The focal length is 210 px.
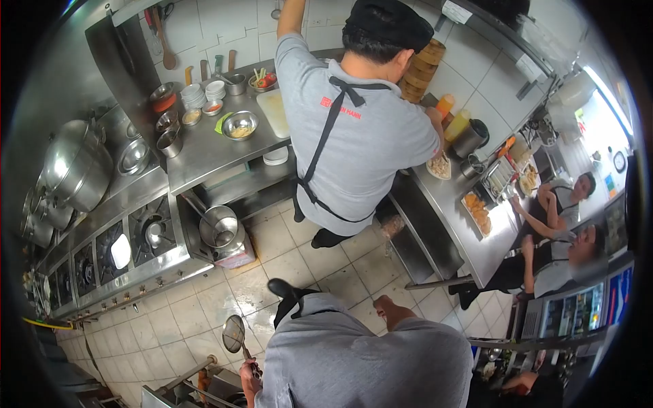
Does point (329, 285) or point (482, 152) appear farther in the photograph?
point (329, 285)

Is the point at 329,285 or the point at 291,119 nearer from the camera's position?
the point at 291,119

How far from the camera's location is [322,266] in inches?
59.93

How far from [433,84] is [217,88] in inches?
48.20

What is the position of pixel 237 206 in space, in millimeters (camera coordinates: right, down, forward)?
(-631, 25, 1469)

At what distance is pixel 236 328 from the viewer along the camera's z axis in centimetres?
86.0

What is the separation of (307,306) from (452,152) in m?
1.060

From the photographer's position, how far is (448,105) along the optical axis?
93.0 centimetres

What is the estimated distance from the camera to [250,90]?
1027 mm

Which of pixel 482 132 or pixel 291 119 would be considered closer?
pixel 291 119

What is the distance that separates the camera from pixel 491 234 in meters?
0.806

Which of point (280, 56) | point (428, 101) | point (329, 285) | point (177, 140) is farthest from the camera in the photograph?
point (329, 285)

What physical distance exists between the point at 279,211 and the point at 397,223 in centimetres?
91.0

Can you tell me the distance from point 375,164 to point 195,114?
98.2cm

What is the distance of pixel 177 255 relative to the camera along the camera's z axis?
0.742m

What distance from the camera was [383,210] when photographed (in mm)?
1480

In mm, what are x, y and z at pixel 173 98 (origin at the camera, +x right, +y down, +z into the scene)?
(-785, -553, 792)

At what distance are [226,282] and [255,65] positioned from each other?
4.920ft

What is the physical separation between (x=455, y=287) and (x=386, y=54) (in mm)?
1898

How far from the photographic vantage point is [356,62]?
375 millimetres

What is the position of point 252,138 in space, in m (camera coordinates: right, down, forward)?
(-0.331, -0.305, 0.916)

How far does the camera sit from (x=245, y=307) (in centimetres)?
132.6

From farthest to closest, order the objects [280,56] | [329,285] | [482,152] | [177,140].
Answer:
[329,285] → [482,152] → [177,140] → [280,56]
